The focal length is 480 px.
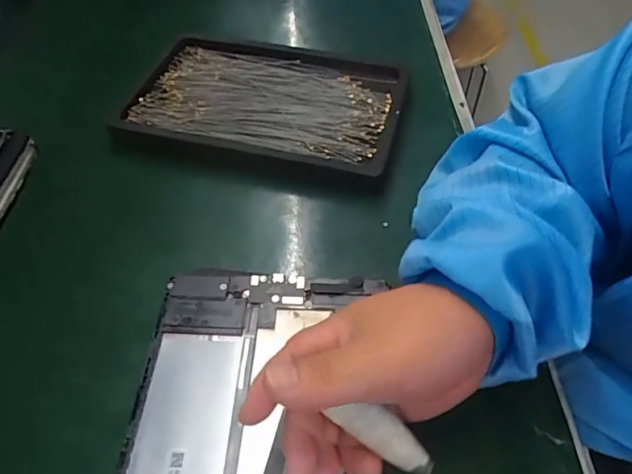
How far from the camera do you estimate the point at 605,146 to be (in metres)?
0.25

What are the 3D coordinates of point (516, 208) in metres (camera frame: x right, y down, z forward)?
(0.097, -0.014, 0.234)

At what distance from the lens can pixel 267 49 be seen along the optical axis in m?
0.48

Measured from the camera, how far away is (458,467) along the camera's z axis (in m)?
0.27

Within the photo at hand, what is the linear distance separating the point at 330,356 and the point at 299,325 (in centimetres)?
10.7

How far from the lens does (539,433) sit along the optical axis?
27.8 cm

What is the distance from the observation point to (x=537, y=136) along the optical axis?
0.28 metres

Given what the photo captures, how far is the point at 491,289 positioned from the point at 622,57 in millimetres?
140

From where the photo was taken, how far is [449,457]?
0.906 ft

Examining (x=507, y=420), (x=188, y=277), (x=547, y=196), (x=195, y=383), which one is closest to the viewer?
(x=547, y=196)

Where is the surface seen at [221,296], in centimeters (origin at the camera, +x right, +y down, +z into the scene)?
(-6.2, 3.9, 31.5)

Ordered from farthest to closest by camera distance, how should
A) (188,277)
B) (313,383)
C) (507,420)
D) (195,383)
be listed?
(195,383)
(188,277)
(507,420)
(313,383)

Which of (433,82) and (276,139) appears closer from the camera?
(276,139)

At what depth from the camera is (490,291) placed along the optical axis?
208mm

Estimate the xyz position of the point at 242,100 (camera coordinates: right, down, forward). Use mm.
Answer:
(-66, -121, 432)

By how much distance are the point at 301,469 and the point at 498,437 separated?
0.14 metres

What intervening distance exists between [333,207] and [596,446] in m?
0.23

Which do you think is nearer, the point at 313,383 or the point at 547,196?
the point at 313,383

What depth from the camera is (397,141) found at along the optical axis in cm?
40.8

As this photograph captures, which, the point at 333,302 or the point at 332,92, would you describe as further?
the point at 332,92

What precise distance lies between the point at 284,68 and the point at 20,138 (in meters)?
0.24

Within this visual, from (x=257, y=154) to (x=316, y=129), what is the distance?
0.06 m

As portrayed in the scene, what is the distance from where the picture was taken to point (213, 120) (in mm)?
427
